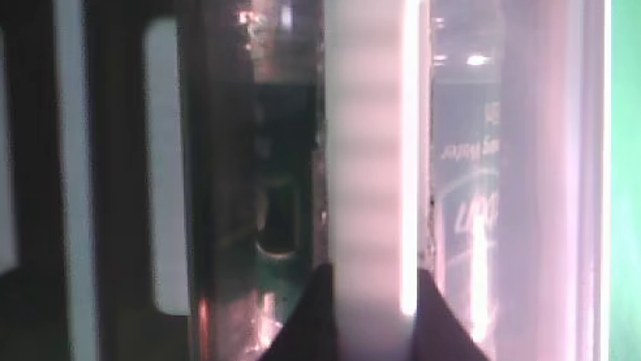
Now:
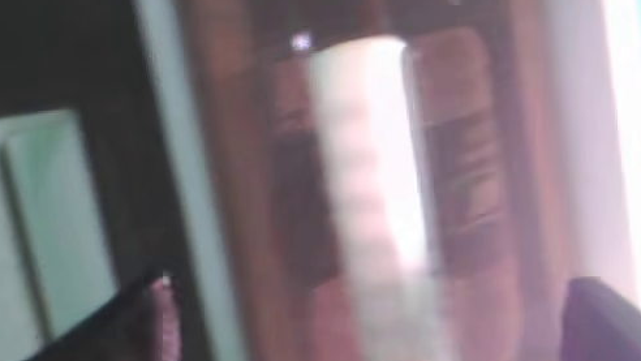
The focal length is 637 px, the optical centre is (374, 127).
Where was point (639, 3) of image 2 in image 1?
[635, 35]
